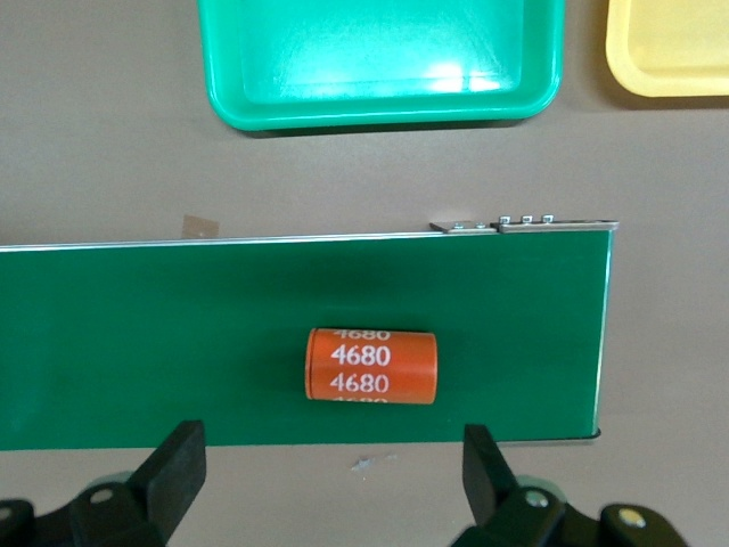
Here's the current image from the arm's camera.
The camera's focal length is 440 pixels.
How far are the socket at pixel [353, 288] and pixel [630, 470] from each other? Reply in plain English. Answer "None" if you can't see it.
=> None
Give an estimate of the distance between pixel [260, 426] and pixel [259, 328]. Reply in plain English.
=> Estimated: 0.073 metres.
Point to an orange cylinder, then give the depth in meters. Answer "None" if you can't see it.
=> [373, 366], 0.265 metres
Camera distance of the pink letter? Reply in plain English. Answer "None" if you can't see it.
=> None
